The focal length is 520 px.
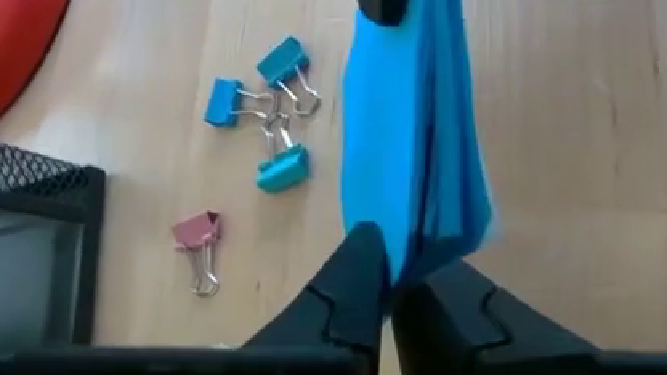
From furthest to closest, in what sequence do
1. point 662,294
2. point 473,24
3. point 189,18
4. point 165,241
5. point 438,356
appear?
1. point 189,18
2. point 165,241
3. point 473,24
4. point 662,294
5. point 438,356

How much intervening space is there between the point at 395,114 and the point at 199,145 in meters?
0.106

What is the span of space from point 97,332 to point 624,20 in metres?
0.183

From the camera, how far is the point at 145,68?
0.660 feet

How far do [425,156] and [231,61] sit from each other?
4.63 inches

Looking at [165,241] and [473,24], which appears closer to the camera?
[473,24]

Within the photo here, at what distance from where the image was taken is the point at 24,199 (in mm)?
168

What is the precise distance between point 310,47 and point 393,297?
4.03 inches

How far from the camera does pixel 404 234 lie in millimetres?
82

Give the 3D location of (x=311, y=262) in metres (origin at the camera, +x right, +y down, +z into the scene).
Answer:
(-0.006, 0.020, 0.145)

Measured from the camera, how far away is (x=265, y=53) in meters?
0.173

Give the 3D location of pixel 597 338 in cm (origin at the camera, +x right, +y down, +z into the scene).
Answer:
(5.5, 3.1, 11.0)

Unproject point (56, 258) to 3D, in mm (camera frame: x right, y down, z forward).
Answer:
(-102, 26, 191)

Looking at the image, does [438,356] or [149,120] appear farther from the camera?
[149,120]

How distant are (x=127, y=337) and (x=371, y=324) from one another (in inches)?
5.06

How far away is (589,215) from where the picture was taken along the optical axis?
116mm

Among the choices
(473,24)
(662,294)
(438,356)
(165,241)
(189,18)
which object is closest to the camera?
(438,356)

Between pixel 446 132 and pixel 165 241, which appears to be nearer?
pixel 446 132

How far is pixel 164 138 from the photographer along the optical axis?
0.609 feet

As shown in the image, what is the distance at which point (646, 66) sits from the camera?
11.8cm

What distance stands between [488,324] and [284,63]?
4.62 inches

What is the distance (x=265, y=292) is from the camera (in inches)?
5.88

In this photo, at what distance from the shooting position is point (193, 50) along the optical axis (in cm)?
19.1
